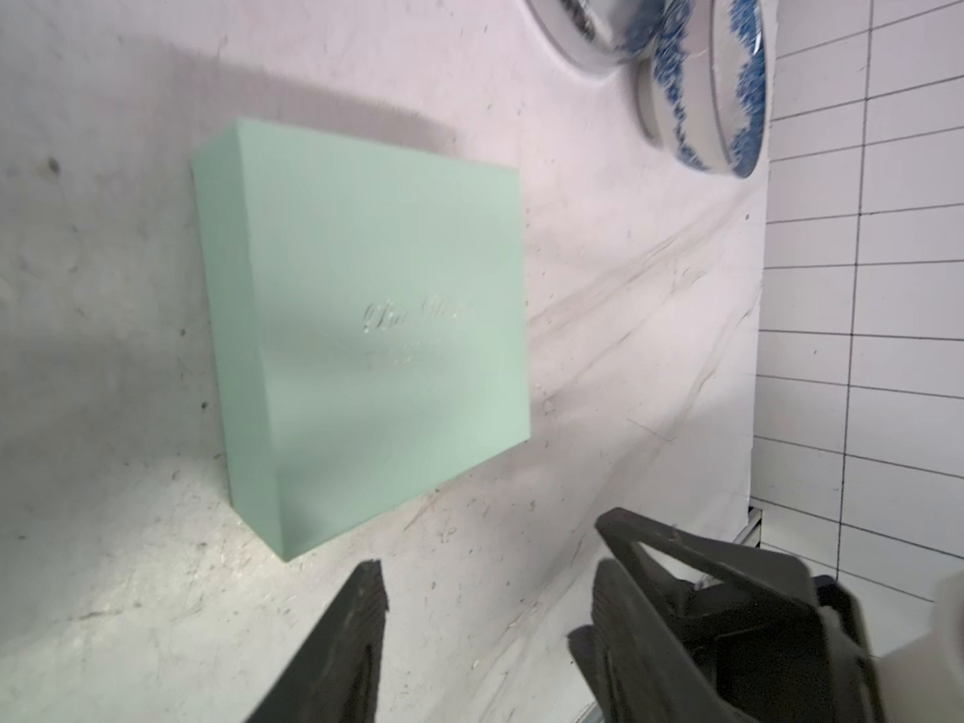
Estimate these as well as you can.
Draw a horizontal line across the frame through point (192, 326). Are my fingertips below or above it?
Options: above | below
below
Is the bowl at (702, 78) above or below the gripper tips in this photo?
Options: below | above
above
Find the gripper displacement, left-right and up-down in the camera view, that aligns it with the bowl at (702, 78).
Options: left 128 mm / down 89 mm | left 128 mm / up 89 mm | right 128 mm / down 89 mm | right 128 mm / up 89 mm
right 128 mm / up 89 mm
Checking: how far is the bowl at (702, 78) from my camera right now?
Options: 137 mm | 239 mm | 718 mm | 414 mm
239 mm
